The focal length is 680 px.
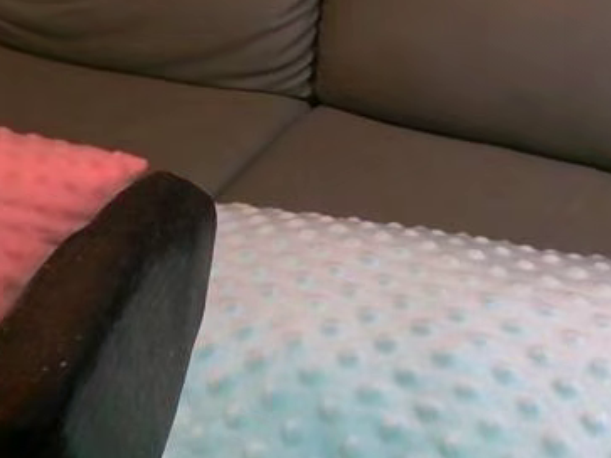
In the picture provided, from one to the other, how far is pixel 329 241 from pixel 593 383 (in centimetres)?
17.7

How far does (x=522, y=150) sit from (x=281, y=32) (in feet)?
1.07

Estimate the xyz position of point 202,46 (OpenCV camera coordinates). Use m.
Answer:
(-0.127, -0.226, 0.848)

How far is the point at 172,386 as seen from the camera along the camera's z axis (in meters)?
0.09

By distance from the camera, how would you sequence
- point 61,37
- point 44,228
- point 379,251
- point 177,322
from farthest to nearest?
point 61,37 > point 44,228 > point 379,251 > point 177,322

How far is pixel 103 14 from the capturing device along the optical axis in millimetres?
871

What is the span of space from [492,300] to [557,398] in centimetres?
6.7

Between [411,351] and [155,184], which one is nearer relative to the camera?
[155,184]

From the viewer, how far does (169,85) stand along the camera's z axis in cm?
87.2

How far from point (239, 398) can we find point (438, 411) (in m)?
0.10

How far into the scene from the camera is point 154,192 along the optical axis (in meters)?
0.09

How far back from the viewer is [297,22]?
82.0cm

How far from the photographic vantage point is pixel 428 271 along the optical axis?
1.291 feet

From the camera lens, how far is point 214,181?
71.9 cm

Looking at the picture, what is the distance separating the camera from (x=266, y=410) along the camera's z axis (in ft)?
1.11

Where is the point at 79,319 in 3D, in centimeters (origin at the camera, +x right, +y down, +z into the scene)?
(-2.1, 0.8, 6.7)

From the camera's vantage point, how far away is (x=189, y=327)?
0.322ft

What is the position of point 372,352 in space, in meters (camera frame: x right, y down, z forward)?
(0.034, 0.062, 0.349)

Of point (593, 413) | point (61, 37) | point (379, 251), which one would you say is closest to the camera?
point (593, 413)

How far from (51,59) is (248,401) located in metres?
0.72

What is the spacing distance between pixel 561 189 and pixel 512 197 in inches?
1.98

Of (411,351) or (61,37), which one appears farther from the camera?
(61,37)

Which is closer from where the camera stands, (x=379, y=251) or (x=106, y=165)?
(x=379, y=251)
